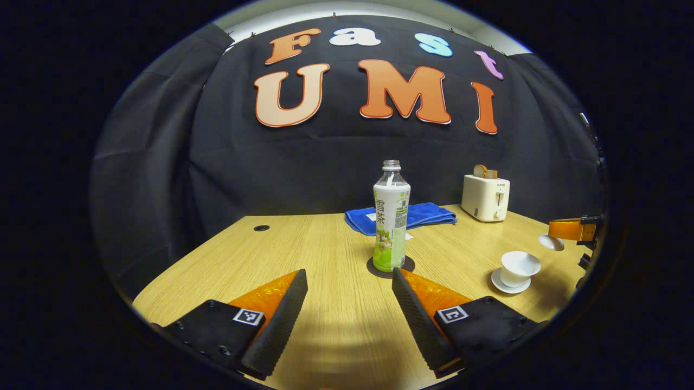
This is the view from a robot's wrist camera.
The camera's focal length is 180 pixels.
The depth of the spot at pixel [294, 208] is seventy-two centimetres.
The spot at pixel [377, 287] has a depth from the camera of twenty-seven centimetres.
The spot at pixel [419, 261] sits thirty-four centimetres from the camera.
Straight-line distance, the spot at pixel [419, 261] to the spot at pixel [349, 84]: seventy-three centimetres.
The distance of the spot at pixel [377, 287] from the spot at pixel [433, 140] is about sixty-six centimetres.
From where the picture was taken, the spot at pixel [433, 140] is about sixty-three centimetres away.
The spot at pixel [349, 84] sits fifty-five centimetres from the camera.
